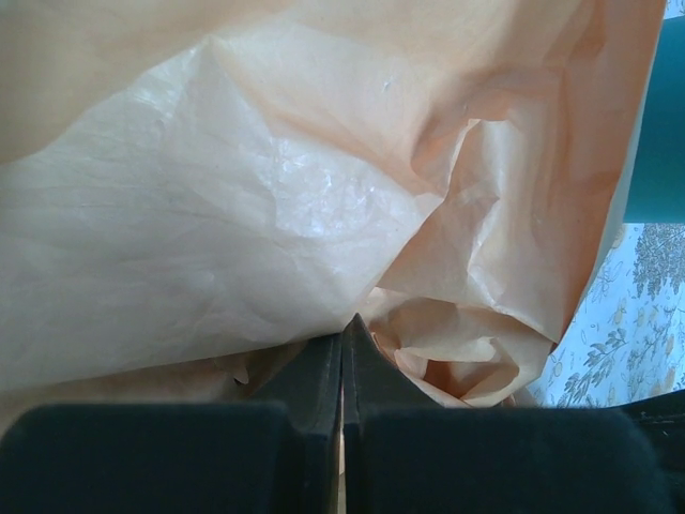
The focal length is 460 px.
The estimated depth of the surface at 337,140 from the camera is 9.8 centimeters.
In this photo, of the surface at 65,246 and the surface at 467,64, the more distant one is the surface at 467,64.
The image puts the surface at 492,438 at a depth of 3.2 centimeters.
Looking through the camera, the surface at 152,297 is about 8.4 centimeters away.
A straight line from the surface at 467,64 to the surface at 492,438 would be 10.4 centimeters long.
